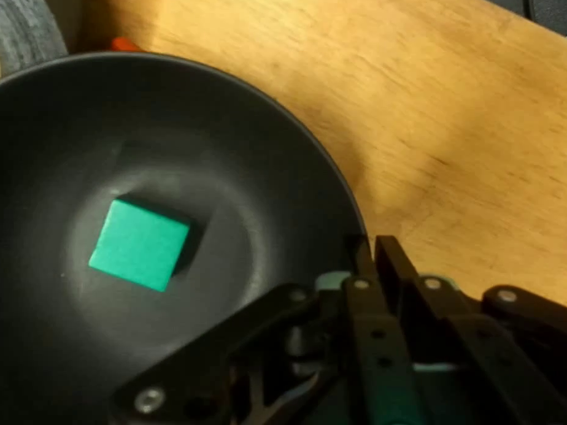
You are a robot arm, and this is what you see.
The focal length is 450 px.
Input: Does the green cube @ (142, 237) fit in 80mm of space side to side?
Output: yes
